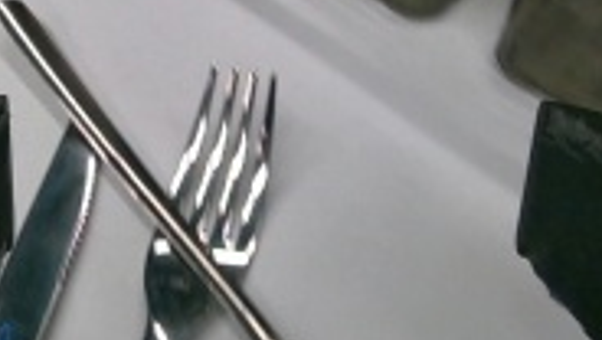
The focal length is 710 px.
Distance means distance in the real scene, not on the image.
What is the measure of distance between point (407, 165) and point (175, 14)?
0.283 feet

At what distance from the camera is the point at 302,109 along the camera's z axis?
7.80 inches

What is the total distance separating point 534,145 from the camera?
9.9 cm

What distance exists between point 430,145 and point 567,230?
0.099 meters

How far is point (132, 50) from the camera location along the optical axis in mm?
208

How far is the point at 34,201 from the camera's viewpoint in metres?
0.175

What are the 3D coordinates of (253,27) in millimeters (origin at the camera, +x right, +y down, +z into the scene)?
(-15, -44, 215)

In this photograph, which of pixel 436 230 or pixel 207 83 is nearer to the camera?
pixel 436 230

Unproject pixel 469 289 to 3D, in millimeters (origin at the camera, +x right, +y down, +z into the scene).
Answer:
(37, 26, 170)

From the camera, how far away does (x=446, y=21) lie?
0.219 metres

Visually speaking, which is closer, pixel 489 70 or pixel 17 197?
pixel 17 197

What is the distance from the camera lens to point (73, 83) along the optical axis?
0.645ft

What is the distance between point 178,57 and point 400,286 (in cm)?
9.1

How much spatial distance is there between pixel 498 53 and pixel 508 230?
0.053 m

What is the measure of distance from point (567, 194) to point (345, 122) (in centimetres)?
10.6

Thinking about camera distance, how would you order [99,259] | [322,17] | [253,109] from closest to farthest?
[99,259], [253,109], [322,17]

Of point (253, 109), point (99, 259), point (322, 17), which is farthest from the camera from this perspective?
point (322, 17)

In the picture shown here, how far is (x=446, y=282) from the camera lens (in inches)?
6.71

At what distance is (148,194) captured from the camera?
17.7cm

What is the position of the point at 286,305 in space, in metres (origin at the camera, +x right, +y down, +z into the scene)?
(-0.004, 0.030, 0.166)

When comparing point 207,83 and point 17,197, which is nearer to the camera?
point 17,197

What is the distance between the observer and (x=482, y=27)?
0.218m
